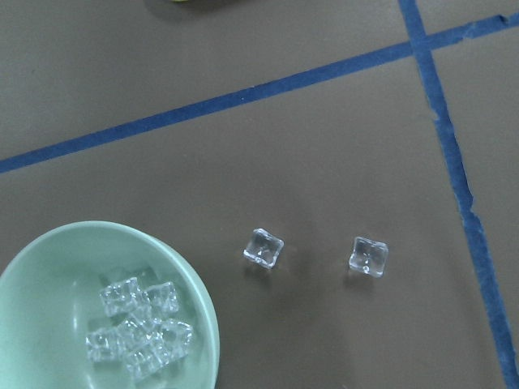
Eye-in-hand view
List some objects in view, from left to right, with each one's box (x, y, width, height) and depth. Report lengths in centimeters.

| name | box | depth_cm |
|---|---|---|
| light green bowl | [0, 221, 219, 168] | 23.7 |
| clear plastic cube | [86, 328, 34, 34] | 24.4 |
| clear plastic cube | [100, 277, 45, 40] | 24.3 |
| clear plastic cube | [117, 316, 40, 37] | 24.1 |
| clear plastic cube | [123, 341, 42, 41] | 23.9 |
| clear plastic cube | [146, 282, 33, 36] | 24.1 |
| clear plastic cube | [160, 319, 33, 44] | 23.8 |
| clear plastic cube | [243, 229, 41, 40] | 23.6 |
| clear plastic cube | [349, 237, 39, 41] | 22.0 |

